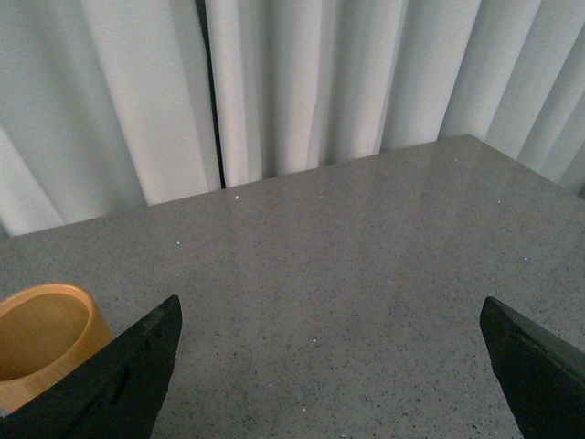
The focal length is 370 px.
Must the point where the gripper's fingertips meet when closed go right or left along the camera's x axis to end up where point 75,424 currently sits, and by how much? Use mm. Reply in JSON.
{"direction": "left", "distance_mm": 45}

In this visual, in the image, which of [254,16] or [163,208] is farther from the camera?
[163,208]

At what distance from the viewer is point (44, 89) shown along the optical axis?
0.423 m

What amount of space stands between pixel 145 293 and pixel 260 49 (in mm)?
369

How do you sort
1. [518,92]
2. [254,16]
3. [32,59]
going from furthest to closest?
[518,92]
[254,16]
[32,59]

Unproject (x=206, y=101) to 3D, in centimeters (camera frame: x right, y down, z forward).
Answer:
(-12.4, -17.5, 51.8)

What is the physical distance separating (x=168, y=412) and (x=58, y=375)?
130 millimetres

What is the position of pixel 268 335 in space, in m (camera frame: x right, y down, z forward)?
(-0.027, 0.120, 0.392)

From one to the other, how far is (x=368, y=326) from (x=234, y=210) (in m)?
0.266

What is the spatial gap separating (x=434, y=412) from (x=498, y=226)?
0.322m

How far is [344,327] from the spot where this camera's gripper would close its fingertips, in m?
0.319

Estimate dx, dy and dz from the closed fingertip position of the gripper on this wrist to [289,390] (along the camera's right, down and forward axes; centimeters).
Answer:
(-1.2, 13.7, 24.7)

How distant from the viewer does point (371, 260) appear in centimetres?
48.2

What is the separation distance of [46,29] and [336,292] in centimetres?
44.6

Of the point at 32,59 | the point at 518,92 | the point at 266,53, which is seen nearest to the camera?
the point at 32,59

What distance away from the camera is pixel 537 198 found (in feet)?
1.970

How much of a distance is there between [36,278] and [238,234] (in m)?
0.256

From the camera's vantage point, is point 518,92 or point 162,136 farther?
point 518,92

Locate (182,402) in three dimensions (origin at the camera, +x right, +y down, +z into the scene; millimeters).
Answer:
(-103, 166, 335)

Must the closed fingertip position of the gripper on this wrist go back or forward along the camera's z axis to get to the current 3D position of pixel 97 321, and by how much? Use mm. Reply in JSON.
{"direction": "forward", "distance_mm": 155}

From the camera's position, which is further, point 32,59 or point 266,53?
point 266,53

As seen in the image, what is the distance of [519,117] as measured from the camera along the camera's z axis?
77.2 cm

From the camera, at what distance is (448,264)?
18.91 inches

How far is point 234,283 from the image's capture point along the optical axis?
0.446m

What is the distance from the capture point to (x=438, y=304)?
43.0 centimetres

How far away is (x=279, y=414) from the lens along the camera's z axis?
0.330 m

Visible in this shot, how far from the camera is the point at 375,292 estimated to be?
442 millimetres
